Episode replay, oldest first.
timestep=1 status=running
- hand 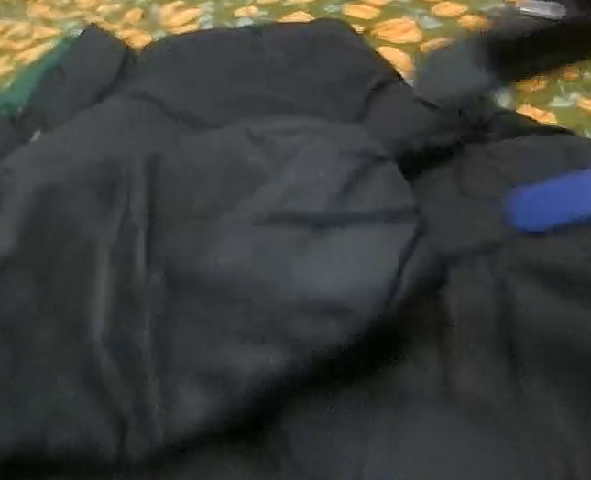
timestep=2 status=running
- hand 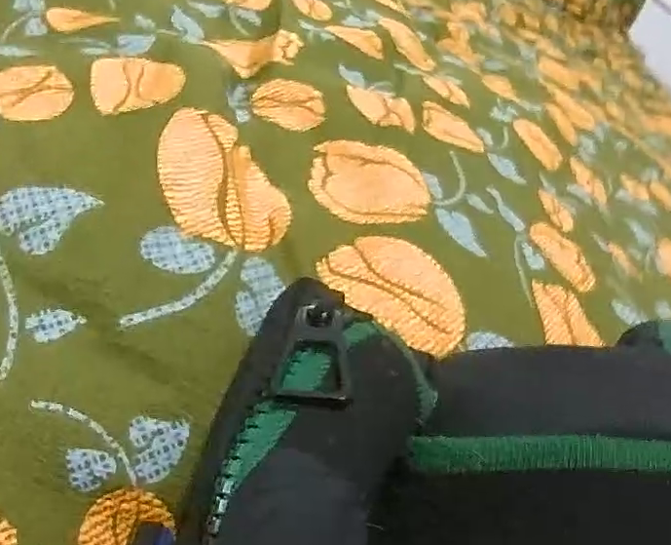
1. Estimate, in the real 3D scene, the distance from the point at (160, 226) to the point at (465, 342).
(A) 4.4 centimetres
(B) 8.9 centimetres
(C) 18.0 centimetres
B
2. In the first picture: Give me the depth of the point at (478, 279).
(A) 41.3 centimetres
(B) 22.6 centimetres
B
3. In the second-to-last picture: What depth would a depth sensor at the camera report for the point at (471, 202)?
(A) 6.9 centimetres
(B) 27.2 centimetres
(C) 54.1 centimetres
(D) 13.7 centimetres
B
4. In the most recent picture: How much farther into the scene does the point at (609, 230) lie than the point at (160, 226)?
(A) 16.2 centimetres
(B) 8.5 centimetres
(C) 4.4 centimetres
A
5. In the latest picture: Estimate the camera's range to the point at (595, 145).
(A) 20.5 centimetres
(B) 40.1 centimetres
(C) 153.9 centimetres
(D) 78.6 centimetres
B
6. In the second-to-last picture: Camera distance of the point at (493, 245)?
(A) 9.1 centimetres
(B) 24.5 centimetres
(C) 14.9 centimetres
B
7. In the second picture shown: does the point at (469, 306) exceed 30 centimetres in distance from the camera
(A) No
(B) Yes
A
